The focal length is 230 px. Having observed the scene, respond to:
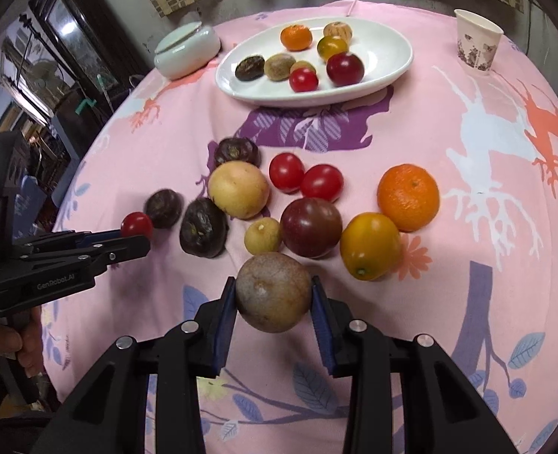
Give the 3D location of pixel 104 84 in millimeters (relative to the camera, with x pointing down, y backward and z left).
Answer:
(-926, -951, 1130)

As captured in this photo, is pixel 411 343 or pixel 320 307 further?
pixel 320 307

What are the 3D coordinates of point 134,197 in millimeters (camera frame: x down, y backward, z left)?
(-37, -243, 179)

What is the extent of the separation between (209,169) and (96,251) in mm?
127

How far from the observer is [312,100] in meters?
0.182

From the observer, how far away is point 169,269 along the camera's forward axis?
19.0cm

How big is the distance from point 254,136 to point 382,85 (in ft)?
0.452

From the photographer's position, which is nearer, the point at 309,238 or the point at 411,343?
the point at 411,343

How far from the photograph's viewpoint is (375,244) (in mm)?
118

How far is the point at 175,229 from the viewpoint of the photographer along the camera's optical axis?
205 millimetres

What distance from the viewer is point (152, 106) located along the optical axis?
33.1cm

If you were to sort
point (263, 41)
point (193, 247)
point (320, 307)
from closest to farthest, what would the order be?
point (320, 307) → point (193, 247) → point (263, 41)

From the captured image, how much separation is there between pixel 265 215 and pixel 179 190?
0.346 feet

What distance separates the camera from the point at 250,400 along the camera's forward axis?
129mm

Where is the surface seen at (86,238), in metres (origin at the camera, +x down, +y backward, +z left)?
(0.010, -0.147, 0.166)

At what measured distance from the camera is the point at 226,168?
0.162 metres

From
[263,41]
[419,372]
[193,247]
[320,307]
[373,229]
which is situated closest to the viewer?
[419,372]

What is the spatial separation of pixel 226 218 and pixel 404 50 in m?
0.280

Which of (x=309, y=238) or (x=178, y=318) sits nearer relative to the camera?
(x=309, y=238)

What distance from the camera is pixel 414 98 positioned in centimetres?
18.4

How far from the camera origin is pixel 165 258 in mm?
196

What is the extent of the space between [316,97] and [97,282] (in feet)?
1.037

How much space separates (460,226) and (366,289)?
8.8cm
